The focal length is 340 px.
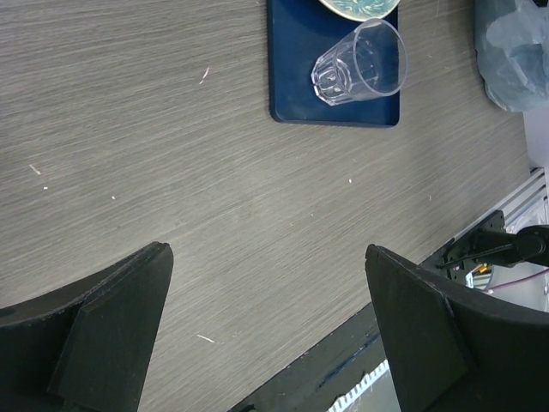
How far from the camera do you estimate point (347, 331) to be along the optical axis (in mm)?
498

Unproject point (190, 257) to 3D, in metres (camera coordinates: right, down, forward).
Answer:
(-0.094, 0.054, 0.369)

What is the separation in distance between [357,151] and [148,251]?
40.4 centimetres

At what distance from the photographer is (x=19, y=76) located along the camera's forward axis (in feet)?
0.928

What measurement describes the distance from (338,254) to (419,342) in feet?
1.266

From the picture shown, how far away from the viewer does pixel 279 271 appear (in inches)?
16.90

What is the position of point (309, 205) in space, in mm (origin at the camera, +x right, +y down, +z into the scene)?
(45, -3, 446)

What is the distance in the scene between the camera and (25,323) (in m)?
0.062

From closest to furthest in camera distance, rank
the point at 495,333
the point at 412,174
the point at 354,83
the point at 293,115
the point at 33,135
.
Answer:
the point at 495,333, the point at 33,135, the point at 354,83, the point at 293,115, the point at 412,174

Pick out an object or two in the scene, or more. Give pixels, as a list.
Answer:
- clear cup (360, 63)

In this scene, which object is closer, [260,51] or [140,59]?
[140,59]

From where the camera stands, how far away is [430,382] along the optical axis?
0.293 feet

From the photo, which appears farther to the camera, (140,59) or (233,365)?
(233,365)

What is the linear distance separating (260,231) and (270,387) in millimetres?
206

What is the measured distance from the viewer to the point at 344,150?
0.470 meters

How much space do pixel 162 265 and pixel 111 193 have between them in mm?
223

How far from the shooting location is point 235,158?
38.8 cm

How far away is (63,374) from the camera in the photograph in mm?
72
